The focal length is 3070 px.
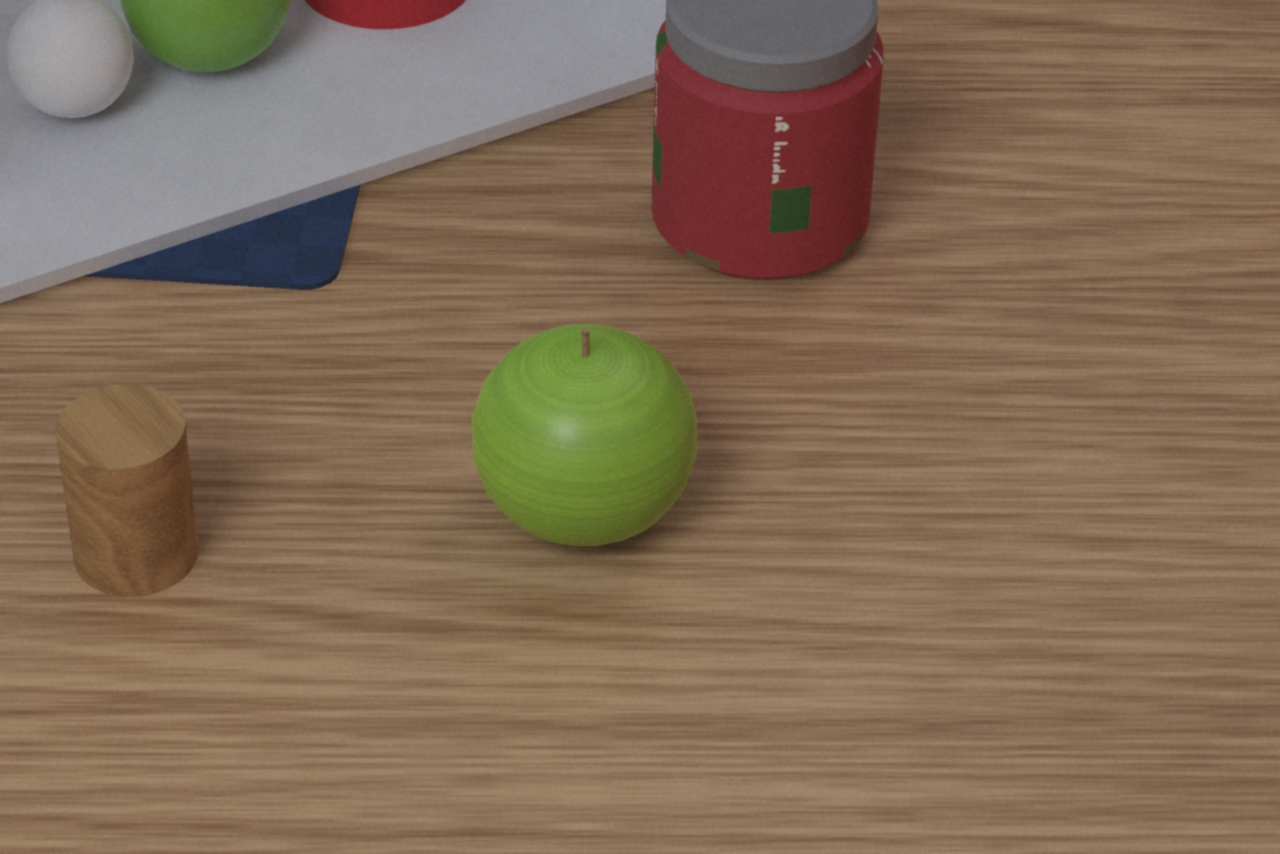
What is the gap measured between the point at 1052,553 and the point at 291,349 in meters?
0.269

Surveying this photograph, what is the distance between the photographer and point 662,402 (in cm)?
94.8

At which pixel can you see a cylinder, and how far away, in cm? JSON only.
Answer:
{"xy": [128, 489], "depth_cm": 93.0}

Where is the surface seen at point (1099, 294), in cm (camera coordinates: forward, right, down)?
(108.2, 16.2, -4.7)

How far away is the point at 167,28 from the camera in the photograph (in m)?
1.124

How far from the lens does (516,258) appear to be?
3.580ft

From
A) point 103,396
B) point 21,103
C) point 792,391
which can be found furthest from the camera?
point 21,103

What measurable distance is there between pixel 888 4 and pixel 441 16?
7.01 inches

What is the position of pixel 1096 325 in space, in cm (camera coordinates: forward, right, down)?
(106.9, 15.9, -3.5)

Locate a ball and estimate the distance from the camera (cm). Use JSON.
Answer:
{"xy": [70, 56], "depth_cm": 110.2}

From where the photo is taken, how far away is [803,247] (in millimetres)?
1070

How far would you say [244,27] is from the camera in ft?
3.701

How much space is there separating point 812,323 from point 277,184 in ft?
0.660

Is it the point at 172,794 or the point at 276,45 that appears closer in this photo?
the point at 172,794

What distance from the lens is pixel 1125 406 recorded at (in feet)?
3.403

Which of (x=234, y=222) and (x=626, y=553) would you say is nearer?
(x=626, y=553)

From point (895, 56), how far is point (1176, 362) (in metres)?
0.201

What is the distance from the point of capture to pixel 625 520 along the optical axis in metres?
0.951

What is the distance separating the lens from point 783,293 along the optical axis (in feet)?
3.541
